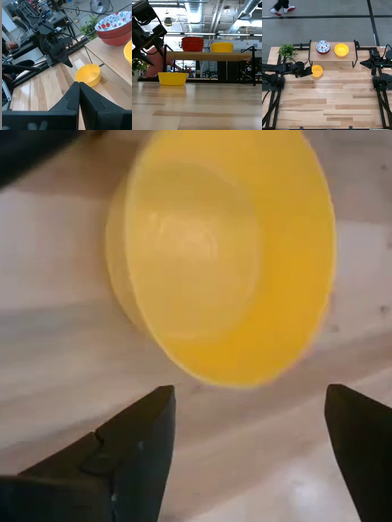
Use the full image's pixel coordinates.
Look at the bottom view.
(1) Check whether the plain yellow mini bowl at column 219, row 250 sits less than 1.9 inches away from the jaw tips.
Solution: No
